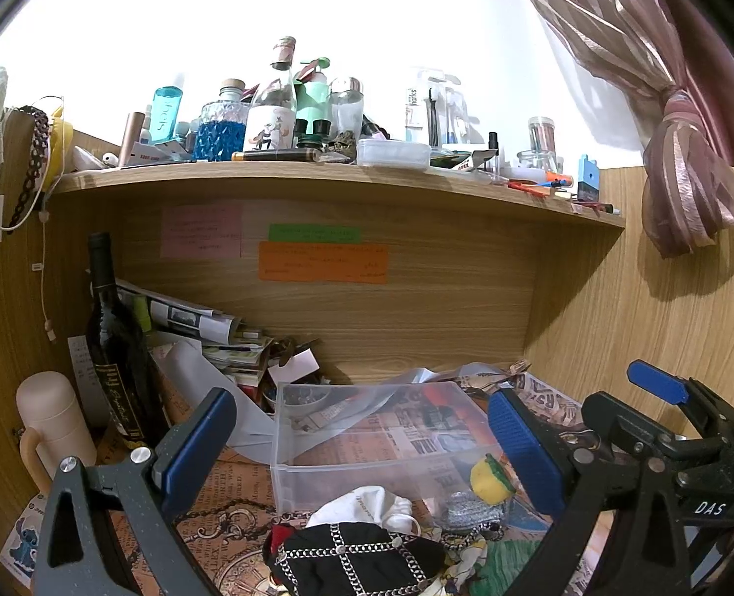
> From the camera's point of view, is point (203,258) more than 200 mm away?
Yep
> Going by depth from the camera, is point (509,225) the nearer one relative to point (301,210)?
Nope
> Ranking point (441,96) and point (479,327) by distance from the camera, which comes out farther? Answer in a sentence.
Point (479,327) is the more distant one.
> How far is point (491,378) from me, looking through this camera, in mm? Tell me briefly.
582 mm, roughly.
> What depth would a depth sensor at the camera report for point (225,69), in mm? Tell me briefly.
About 361 mm from the camera.
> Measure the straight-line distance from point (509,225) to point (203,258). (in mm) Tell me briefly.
Roughly 541 mm.
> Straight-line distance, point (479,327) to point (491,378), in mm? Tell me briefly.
~122 mm
